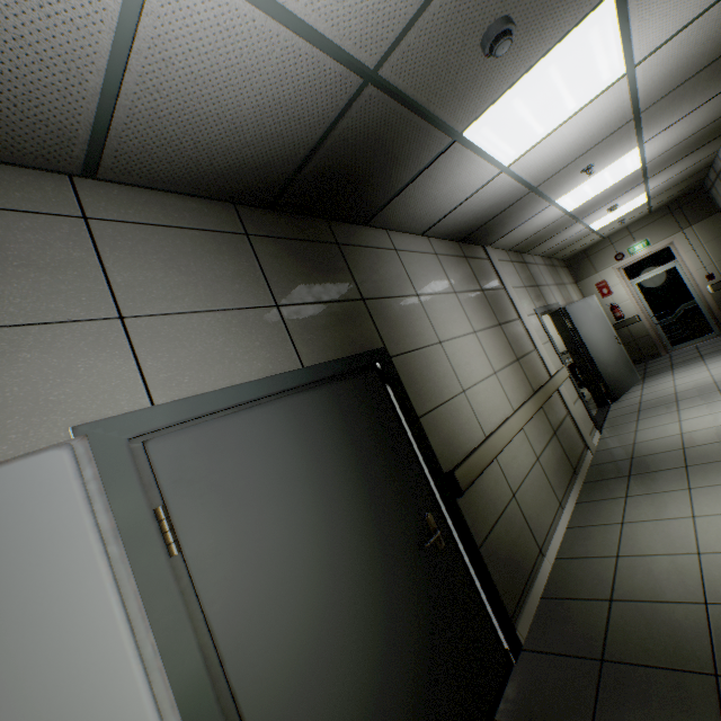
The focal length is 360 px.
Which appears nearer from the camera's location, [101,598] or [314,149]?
[101,598]

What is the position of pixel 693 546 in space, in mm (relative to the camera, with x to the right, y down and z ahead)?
(2366, 1325, 2562)

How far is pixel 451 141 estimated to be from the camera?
8.38 ft

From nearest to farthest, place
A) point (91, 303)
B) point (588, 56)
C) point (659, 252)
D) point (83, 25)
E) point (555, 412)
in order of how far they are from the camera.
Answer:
point (83, 25) < point (91, 303) < point (588, 56) < point (555, 412) < point (659, 252)

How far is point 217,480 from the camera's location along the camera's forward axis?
150 centimetres

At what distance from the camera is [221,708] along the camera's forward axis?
1.21m

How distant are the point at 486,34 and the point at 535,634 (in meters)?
3.56

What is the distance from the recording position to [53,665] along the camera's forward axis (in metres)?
0.73

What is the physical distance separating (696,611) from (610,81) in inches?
140

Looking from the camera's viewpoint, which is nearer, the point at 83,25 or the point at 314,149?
the point at 83,25

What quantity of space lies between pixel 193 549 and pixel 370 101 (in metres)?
2.24

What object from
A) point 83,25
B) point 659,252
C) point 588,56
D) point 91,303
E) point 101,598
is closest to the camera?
point 101,598

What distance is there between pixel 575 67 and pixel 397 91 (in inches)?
53.0

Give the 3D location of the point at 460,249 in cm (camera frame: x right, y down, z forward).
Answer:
(128, -143, 463)

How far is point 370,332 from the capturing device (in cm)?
263

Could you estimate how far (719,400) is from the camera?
4.85 meters

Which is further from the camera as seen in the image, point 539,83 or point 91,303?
point 539,83

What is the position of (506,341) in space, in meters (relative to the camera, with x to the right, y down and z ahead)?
(1.80, -0.23, 4.45)

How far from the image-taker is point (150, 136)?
5.15ft

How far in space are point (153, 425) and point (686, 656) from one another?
2.85m

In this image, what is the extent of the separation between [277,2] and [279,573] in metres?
2.21

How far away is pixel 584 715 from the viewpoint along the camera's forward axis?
1.81 metres

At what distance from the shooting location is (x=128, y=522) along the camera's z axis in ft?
4.07
